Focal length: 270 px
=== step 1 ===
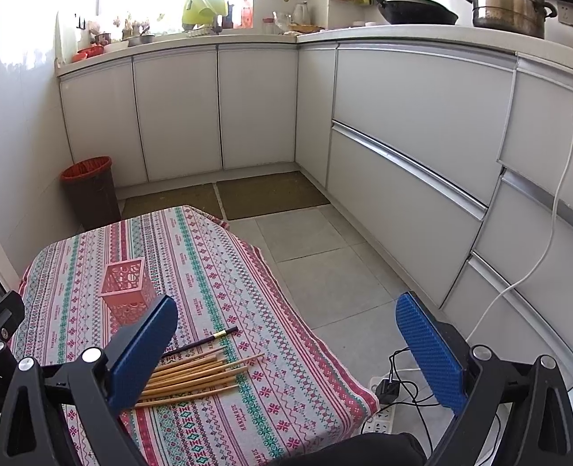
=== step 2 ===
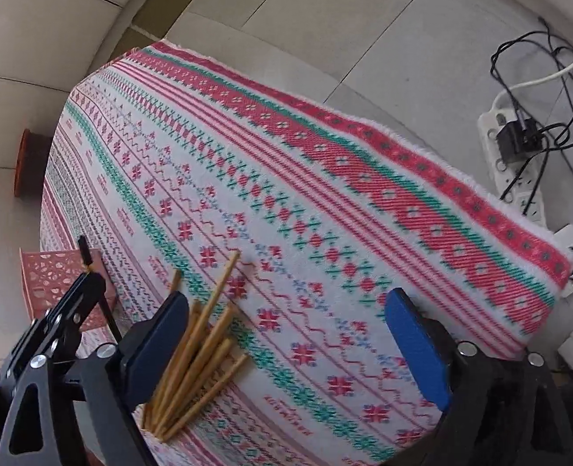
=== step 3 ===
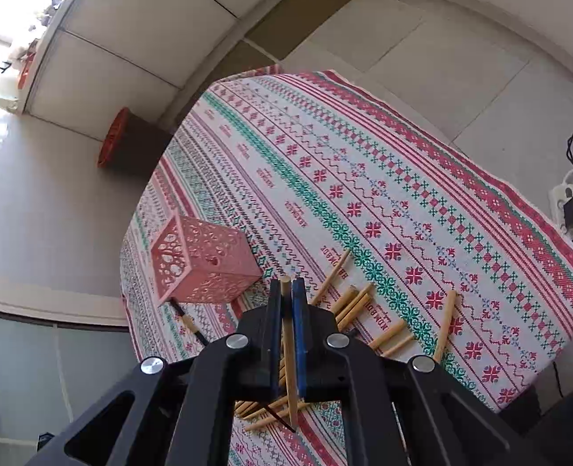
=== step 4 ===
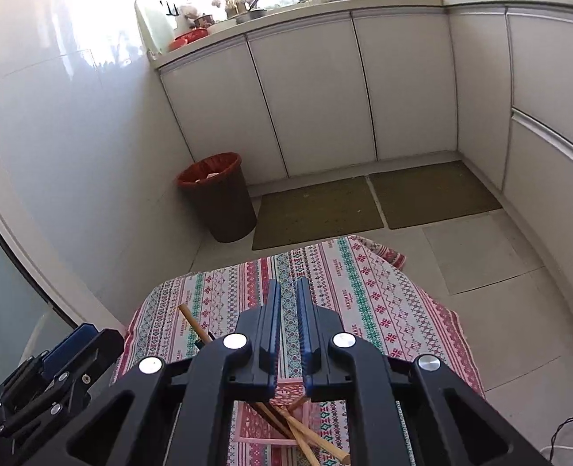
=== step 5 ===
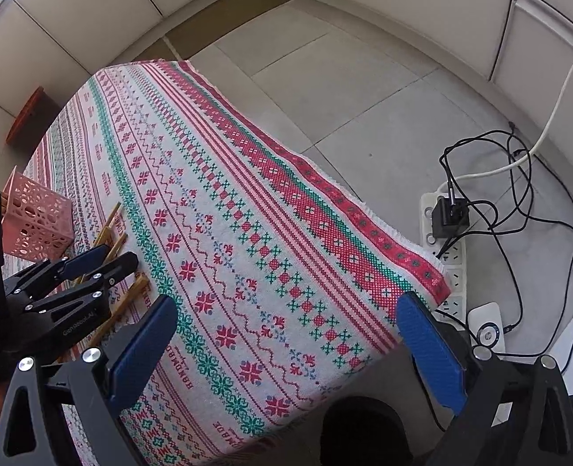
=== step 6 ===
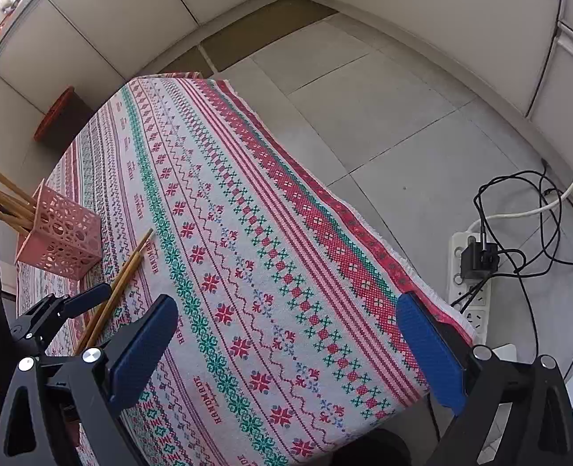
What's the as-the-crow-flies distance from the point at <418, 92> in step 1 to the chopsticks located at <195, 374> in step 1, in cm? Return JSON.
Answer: {"value_cm": 76.4}
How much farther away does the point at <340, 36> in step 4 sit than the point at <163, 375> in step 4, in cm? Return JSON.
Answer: {"value_cm": 73.4}
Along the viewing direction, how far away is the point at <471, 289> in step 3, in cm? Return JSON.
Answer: {"value_cm": 17.9}
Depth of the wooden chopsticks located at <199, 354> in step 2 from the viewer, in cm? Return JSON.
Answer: {"value_cm": 18.0}
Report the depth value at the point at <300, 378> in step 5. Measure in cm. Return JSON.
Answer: {"value_cm": 14.9}
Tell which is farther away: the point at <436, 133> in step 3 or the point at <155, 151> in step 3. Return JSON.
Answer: {"value": "point at <155, 151> in step 3"}
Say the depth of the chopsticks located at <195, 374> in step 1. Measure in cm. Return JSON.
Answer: {"value_cm": 34.2}
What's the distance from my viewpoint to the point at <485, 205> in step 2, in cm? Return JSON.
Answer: {"value_cm": 11.3}
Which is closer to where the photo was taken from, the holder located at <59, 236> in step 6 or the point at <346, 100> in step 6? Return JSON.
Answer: {"value": "holder located at <59, 236> in step 6"}
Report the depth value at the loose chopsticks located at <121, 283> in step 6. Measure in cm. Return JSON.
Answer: {"value_cm": 23.6}
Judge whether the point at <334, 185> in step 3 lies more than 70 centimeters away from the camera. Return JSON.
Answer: {"value": false}
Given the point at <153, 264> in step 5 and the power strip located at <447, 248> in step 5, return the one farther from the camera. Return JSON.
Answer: {"value": "power strip located at <447, 248> in step 5"}
